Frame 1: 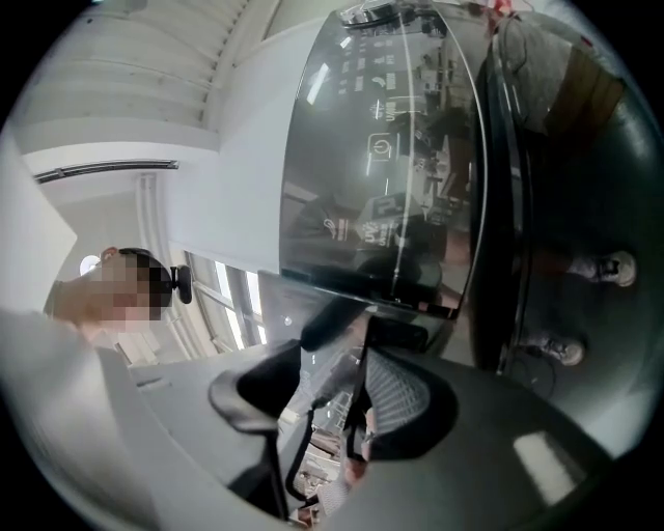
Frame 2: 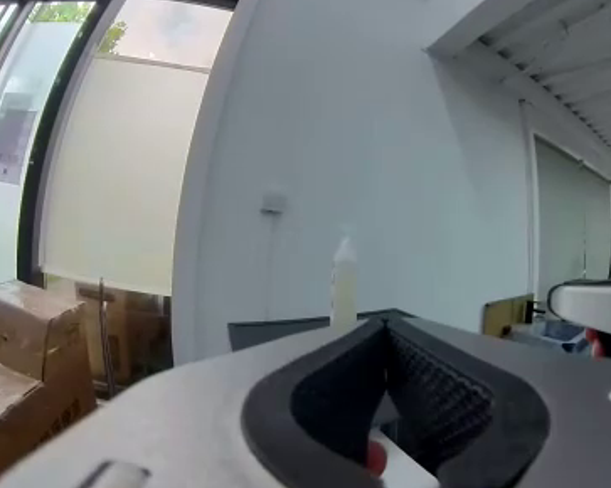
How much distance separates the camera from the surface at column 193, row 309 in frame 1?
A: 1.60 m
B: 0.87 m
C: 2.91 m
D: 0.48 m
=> C
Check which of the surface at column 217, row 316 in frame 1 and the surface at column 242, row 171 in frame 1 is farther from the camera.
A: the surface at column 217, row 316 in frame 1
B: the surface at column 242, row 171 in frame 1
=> A
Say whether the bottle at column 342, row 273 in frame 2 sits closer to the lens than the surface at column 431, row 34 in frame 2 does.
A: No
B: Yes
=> B
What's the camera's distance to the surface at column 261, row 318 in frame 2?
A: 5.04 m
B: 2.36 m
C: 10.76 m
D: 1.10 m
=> D
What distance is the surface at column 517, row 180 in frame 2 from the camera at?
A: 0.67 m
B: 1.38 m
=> B
